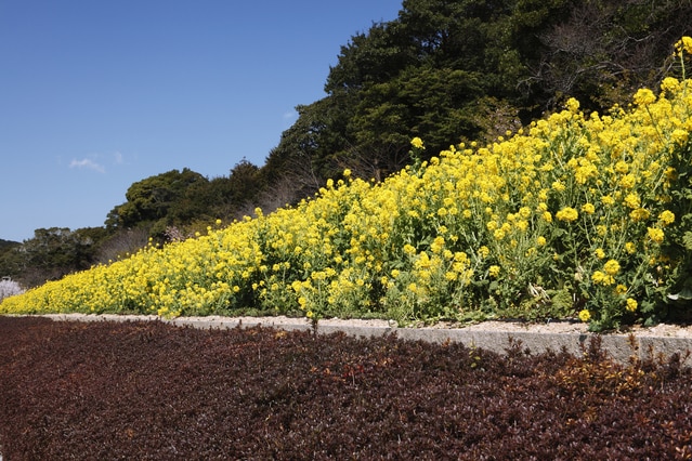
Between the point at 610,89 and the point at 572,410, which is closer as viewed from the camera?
the point at 572,410

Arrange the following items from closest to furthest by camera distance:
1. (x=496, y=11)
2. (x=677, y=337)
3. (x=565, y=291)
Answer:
(x=677, y=337) < (x=565, y=291) < (x=496, y=11)

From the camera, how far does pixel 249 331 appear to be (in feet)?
16.6

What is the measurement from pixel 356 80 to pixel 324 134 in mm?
3635

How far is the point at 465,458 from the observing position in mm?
2312

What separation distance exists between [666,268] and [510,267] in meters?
1.14

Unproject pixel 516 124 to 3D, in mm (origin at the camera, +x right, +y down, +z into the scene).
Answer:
(4688, -2911, 15414)

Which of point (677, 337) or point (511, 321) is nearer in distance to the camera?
point (677, 337)

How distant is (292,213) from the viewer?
8.12 metres

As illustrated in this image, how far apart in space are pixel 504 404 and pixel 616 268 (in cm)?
116

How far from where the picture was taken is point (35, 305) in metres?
16.8

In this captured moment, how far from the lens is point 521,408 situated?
254 centimetres

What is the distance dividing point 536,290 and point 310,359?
1.74m

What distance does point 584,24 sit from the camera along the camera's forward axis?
1689 centimetres

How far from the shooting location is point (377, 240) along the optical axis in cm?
556

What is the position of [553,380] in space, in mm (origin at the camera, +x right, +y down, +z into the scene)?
(1022, 737, 2748)

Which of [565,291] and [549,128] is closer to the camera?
[565,291]

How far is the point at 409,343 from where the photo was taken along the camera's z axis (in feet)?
12.3

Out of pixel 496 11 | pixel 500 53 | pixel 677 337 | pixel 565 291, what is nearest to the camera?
pixel 677 337

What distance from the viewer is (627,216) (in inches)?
143

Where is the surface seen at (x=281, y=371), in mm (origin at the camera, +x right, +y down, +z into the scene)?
(-426, 927, 3668)

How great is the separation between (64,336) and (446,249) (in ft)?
18.0

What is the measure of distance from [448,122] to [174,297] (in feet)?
61.1
